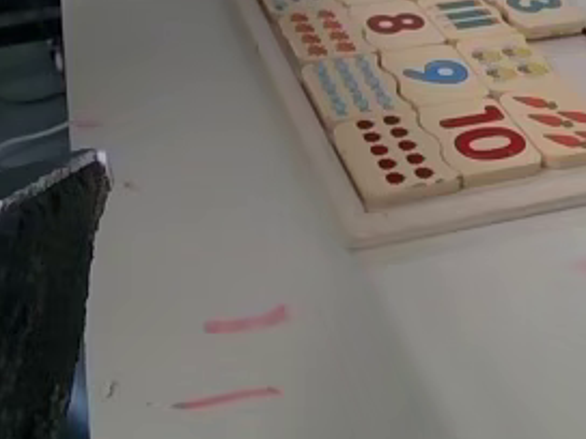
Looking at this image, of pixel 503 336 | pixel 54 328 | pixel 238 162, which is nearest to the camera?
pixel 54 328

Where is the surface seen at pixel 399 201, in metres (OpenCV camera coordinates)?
(0.030, -0.005, 0.234)

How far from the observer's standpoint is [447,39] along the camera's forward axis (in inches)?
11.64

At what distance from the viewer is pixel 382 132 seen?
254mm

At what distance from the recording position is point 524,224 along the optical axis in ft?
0.755

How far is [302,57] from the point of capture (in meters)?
0.289

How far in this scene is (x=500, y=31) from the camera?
30.0cm

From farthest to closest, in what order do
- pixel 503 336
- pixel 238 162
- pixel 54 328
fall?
1. pixel 238 162
2. pixel 503 336
3. pixel 54 328

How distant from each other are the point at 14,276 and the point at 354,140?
0.183 meters

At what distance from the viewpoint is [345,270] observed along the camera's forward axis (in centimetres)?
21.8

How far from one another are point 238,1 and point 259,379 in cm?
18.5

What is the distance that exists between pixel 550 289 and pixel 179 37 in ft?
0.559

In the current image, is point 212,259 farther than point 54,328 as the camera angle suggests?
Yes

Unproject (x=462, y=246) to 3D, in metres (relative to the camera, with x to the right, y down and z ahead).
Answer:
(0.045, 0.007, 0.224)

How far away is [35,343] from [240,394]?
0.367 ft

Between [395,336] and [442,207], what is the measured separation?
4.7 cm

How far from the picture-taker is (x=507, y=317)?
0.671 feet

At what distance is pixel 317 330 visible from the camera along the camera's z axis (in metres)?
0.203

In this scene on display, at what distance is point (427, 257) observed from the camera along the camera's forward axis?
22.1cm

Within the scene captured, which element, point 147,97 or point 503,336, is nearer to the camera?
point 503,336

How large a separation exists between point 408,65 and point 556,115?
53mm

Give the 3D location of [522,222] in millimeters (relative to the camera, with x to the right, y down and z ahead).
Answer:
(63, 1, 231)

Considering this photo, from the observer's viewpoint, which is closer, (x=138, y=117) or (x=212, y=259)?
(x=212, y=259)
